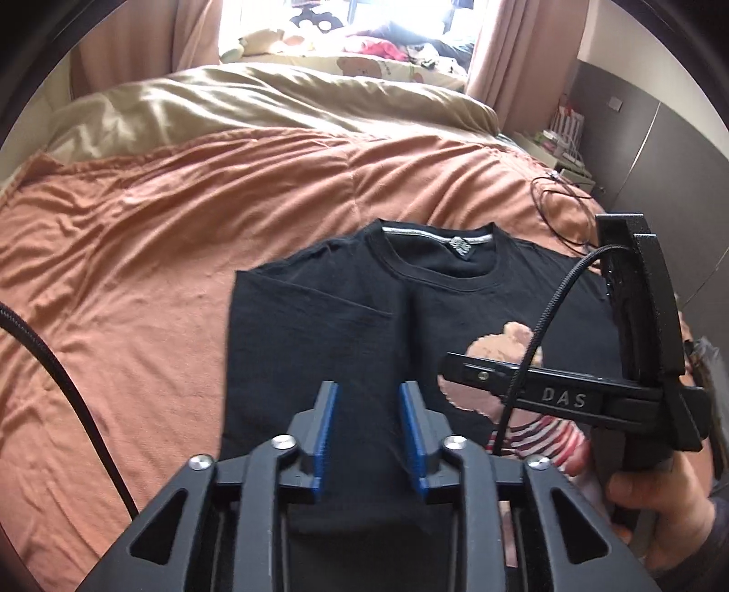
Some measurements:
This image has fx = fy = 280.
Tell me how far into the scene point [568, 428] sits, measured from the camera. Tell me briefly.
About 20.1cm.
Distance of point [568, 428] relative to point [526, 130]? Tell me briefly.
Straight line: 157.9cm.
Can you tell how far point [526, 130] is from the camera? Tell me briefly.
Looks like 108.1cm.
Is point [389, 354] less than 54cm from the camera?
yes
Point [526, 275] closer than 70cm to the lens?
yes
what is distance of point [256, 454] to the camera
Tell me briefly.
Its depth is about 6.8cm.
What is the depth value of point [189, 165]? Tell me briefly.
I'd say 33.5cm.
